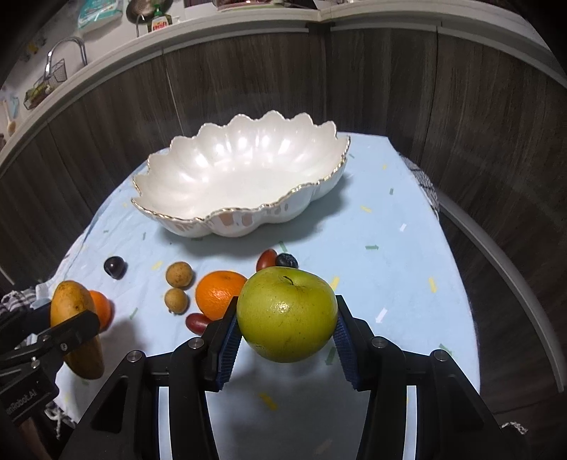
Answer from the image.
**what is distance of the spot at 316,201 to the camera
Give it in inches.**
about 10.4 inches

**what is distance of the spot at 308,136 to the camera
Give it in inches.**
about 12.2 inches

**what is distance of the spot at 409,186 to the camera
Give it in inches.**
about 10.5 inches

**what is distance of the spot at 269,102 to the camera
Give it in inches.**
about 20.9 inches

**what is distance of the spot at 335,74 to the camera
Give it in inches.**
about 18.6 inches

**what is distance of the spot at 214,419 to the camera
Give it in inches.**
about 4.5 inches

